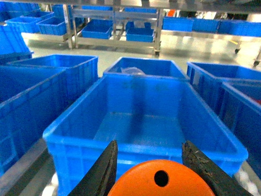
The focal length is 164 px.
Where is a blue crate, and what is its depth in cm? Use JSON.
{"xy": [142, 122], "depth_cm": 64.4}
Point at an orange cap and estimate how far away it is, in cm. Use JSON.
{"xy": [160, 180], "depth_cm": 6.4}
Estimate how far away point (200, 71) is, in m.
0.80
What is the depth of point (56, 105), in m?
0.61
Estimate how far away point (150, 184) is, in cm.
6.2
